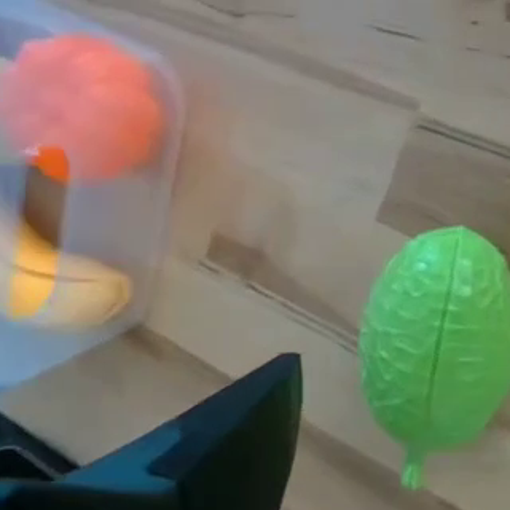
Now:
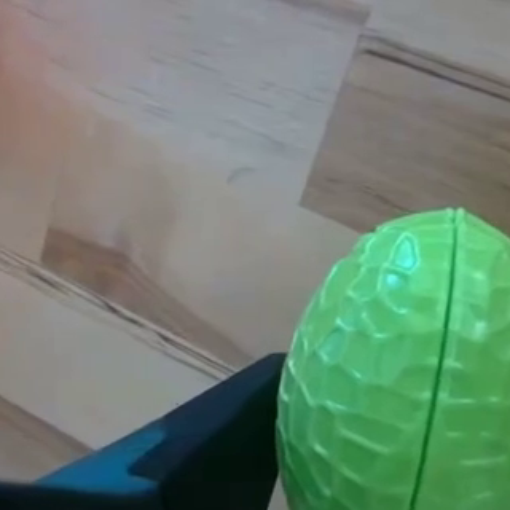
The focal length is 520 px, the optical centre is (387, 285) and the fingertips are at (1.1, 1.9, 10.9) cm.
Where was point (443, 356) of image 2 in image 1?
[447, 304]
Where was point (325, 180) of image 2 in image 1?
[393, 206]
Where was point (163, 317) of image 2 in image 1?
[284, 291]
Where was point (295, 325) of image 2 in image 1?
[371, 289]
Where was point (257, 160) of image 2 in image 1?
[349, 192]
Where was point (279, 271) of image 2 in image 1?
[361, 261]
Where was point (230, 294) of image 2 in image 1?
[328, 275]
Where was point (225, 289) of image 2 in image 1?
[325, 272]
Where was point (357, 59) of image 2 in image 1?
[412, 131]
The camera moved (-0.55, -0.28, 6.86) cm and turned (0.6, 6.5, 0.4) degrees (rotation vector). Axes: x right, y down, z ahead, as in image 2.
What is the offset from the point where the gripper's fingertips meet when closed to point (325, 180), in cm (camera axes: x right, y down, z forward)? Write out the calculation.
Match in image 1: (393, 206)
Lens distortion: small
With the camera's turn undone = (393, 206) rotated by (-0.6, -6.5, -0.4) degrees = (333, 211)
Disparity in y = 211 - 180 = 31 px
Pixels from centre = 211 - 285 = -74 px
Depth = (focal length * move down - pixels from centre * move ahead) / disparity = (520 * (-0.28) - (-74) * 6.86) / 31 = (-145.6 - (-507.64)) / 31 = 362.04 / 31 = 11.7 cm
Right of the camera = (x - centre x) * depth / focal length = (325 - 387) * 11.7 / 520 = -1.4 cm
Down from the camera = (y - centre y) * depth / focal length = (180 - 285) * 11.7 / 520 = -2.4 cm
From the fingertips = (right, down, depth) - fingertips = (-1.4, -2.4, 11.7) - (1.1, 1.9, 10.9) = (-2.5, -4.3, 0.8) cm
Would the fingertips close on that exact spot? no
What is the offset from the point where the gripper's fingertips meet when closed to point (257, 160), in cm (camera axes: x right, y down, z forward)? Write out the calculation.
Match in image 1: (349, 192)
Lens distortion: small
With the camera's turn undone = (349, 192) rotated by (-0.6, -6.5, -0.4) degrees = (288, 197)
Disparity in y = 197 - 160 = 37 px
Pixels from centre = 197 - 285 = -88 px
Depth = (focal length * move down - pixels from centre * move ahead) / disparity = (520 * (-0.28) - (-88) * 6.86) / 37 = (-145.6 - (-603.68)) / 37 = 458.08 / 37 = 12.4 cm
Right of the camera = (x - centre x) * depth / focal length = (257 - 387) * 12.4 / 520 = -3.1 cm
Down from the camera = (y - centre y) * depth / focal length = (160 - 285) * 12.4 / 520 = -3.0 cm
From the fingertips = (right, down, depth) - fingertips = (-3.1, -3.0, 12.4) - (1.1, 1.9, 10.9) = (-4.2, -4.9, 1.5) cm
Would the fingertips close on that exact spot? no
